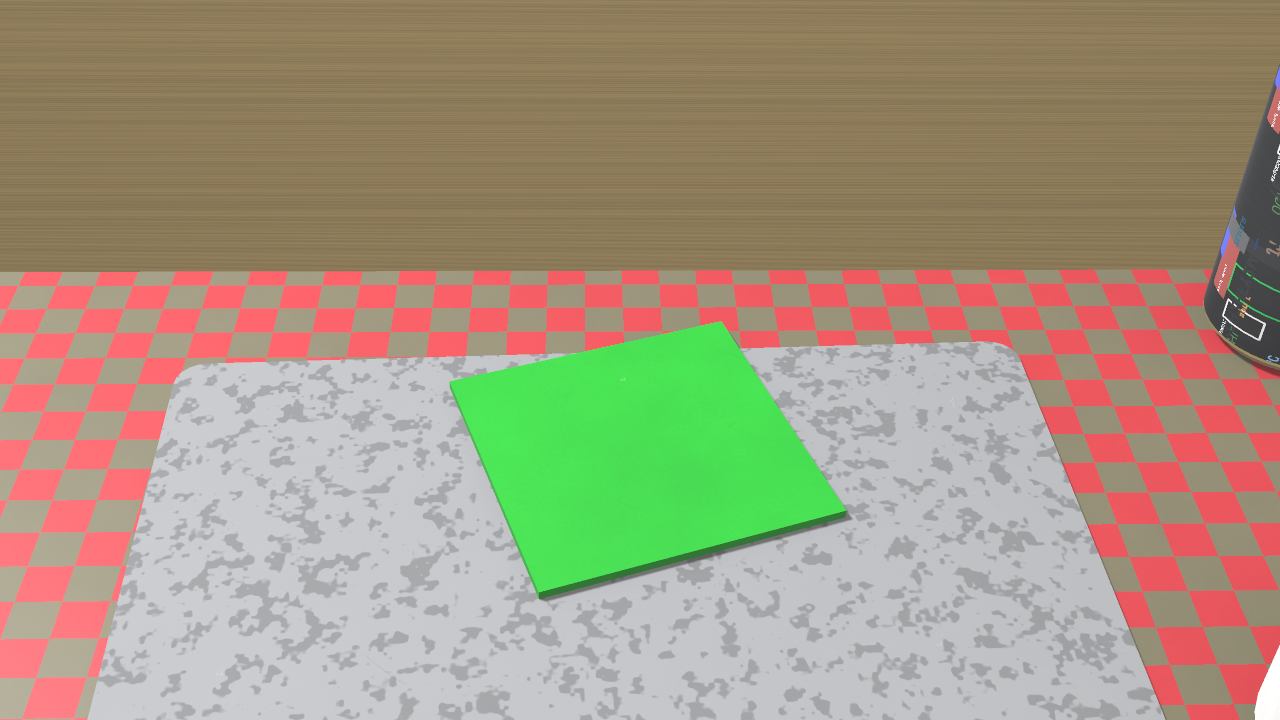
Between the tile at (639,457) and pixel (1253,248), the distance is 8 in.
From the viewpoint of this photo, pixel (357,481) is 17 in away.
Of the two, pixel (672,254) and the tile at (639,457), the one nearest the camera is the tile at (639,457).
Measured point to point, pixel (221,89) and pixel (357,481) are 20 in apart.
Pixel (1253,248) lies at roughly 18 in from the camera.
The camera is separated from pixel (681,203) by 36 in.
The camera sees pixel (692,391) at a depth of 18 in.
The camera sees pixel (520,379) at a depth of 18 in.
